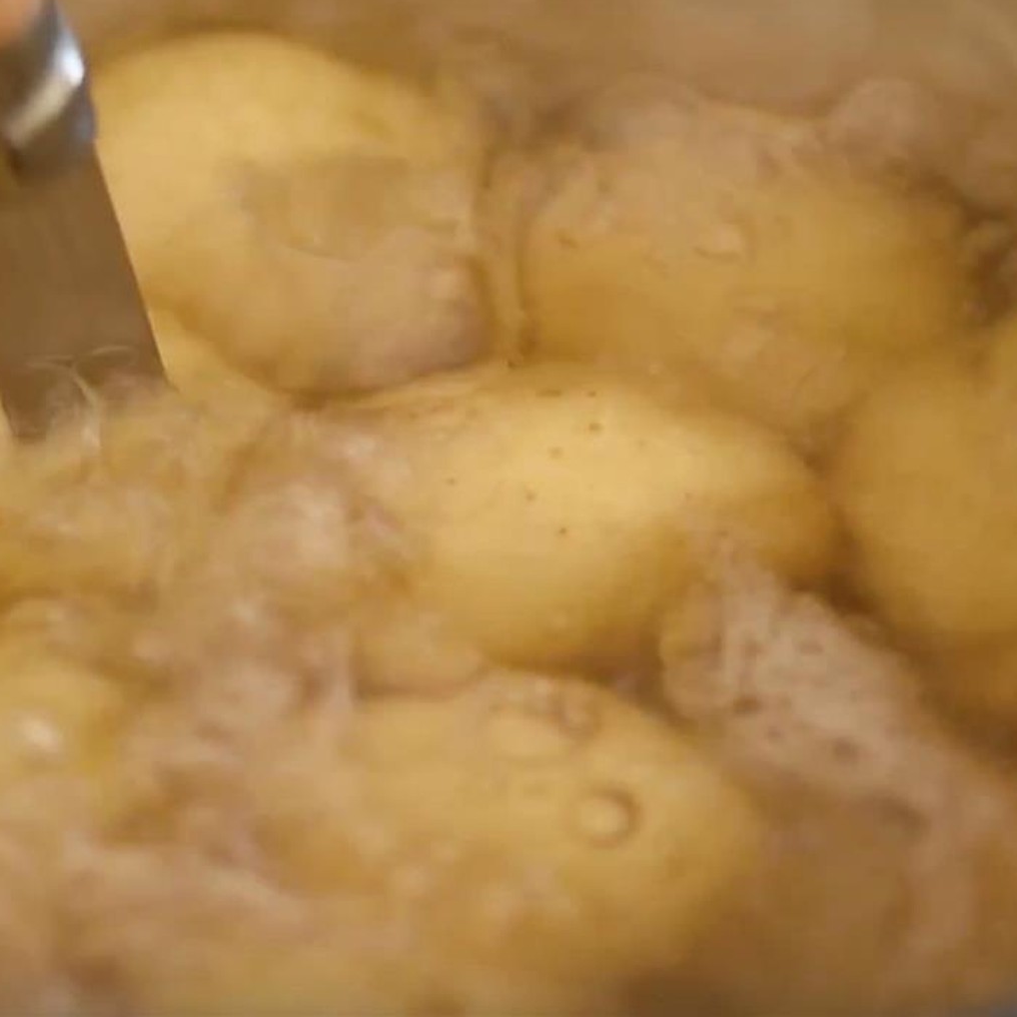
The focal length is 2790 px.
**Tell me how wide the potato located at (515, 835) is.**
0.039 metres

